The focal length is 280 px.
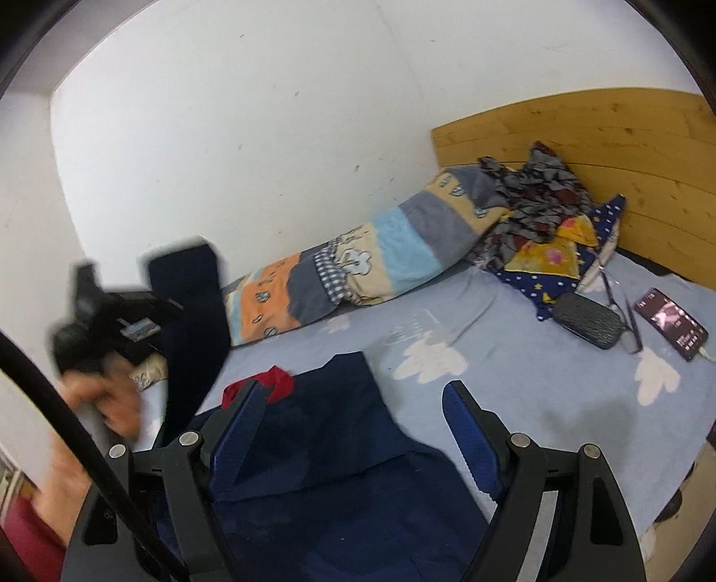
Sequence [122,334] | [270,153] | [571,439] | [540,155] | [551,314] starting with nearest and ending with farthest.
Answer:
[122,334] < [571,439] < [551,314] < [540,155] < [270,153]

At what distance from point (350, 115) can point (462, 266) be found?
87.5 centimetres

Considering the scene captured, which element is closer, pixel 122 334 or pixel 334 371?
pixel 122 334

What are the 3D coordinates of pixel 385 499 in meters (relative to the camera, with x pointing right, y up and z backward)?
(0.039, -0.227, -0.264)

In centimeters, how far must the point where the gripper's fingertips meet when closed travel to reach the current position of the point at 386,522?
23.4

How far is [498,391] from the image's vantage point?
0.351m

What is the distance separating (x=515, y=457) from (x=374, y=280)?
64.6 cm

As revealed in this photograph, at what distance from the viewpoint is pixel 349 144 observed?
1.083 meters

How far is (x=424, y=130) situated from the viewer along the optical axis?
1106 millimetres

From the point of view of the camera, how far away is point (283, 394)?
501 millimetres

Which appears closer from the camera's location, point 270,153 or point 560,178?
point 560,178

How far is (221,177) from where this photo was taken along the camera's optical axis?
1.028m

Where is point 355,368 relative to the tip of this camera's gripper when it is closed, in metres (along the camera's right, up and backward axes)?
(0.006, -0.076, -0.373)

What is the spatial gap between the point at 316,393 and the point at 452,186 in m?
0.611

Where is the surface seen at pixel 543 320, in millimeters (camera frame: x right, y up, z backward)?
(361, -24, -424)

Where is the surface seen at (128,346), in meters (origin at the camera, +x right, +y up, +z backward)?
(-0.188, -0.032, -0.171)

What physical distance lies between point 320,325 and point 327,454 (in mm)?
418

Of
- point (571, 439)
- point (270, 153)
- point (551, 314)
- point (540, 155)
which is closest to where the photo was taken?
point (571, 439)

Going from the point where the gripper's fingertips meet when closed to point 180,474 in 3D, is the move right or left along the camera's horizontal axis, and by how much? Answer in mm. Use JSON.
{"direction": "left", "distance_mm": 49}

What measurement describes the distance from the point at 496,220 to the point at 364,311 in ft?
1.358

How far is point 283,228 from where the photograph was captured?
119.1 centimetres

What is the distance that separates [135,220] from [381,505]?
148.2cm

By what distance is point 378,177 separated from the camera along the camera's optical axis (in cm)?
117.5

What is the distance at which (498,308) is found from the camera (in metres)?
0.508

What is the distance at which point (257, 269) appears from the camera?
4.070ft

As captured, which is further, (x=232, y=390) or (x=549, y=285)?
(x=232, y=390)

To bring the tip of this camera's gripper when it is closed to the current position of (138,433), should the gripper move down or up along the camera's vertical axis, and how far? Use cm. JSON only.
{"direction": "down", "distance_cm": 6.1}
